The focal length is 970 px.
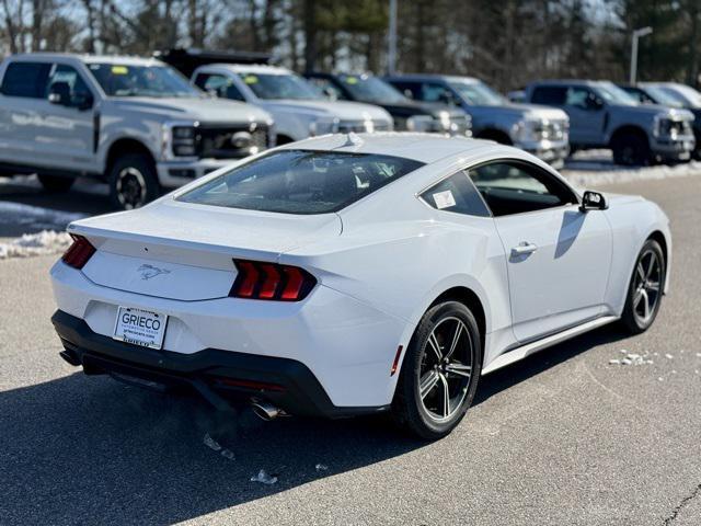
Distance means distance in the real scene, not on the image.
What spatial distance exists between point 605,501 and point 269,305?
65.7 inches

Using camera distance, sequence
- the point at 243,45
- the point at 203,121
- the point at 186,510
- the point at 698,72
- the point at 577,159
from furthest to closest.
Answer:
1. the point at 698,72
2. the point at 243,45
3. the point at 577,159
4. the point at 203,121
5. the point at 186,510

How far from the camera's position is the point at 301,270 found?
411 centimetres

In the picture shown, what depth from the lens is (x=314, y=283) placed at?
4129mm

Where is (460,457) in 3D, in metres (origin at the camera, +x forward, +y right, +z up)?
(4.62, 0.53, -0.93)

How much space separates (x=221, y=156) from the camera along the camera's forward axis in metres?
12.0

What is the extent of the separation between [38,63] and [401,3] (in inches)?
1795

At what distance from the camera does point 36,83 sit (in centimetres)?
1321

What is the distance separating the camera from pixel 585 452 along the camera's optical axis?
4.74m

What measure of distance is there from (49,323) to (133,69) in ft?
23.1

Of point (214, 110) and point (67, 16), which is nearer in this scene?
point (214, 110)

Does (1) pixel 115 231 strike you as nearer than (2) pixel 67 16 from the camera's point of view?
Yes

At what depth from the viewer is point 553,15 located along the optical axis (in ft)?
212

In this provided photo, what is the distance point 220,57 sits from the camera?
17234 millimetres

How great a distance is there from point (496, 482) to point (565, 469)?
0.39m

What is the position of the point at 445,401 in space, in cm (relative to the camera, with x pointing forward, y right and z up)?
(485, 47, -69)

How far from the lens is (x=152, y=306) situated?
14.0 feet

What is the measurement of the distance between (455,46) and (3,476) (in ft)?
197

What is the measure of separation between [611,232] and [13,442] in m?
3.87

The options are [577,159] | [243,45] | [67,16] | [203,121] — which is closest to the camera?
[203,121]

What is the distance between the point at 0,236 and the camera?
10.7m

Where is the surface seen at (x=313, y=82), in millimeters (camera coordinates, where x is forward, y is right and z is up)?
(19062, -723, 3552)
